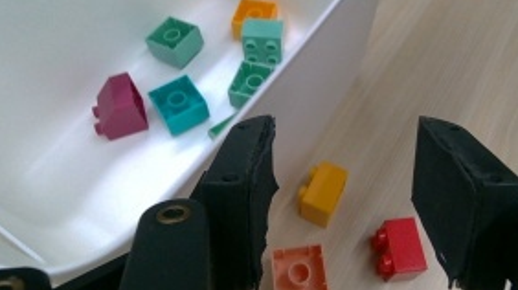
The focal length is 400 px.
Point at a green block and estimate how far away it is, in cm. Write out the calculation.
Location: (175, 43)
Opposite edges: (160, 58), (193, 24)
Size in pixels = √((193 − 160)² + (58 − 24)²) = 47 px
Real size ≈ 3.8 cm
Depth = focal length × real size ÷ size in pixels = 400 × 3.8 ÷ 47 = 32.3 cm
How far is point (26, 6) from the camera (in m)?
0.234
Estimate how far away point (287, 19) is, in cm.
34.9
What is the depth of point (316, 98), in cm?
22.8
